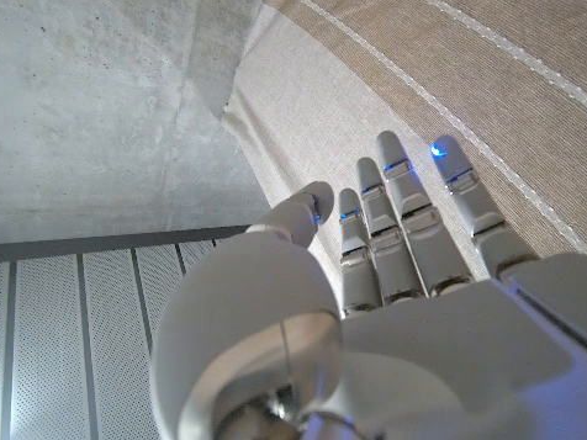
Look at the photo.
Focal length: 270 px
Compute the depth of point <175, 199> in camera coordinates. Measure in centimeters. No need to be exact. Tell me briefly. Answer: The depth is 127 centimetres.
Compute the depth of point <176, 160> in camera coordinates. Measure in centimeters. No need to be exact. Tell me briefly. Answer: The depth is 114 centimetres.
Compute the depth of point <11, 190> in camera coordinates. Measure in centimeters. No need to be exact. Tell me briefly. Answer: The depth is 99 centimetres.
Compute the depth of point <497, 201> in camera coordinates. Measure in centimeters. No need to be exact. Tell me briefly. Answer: The depth is 36 centimetres.
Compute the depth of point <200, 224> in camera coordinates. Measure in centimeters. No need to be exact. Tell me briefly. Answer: The depth is 145 centimetres.
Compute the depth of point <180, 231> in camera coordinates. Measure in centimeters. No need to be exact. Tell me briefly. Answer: The depth is 142 centimetres.
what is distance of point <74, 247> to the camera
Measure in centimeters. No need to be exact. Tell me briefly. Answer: It's 119 centimetres away.
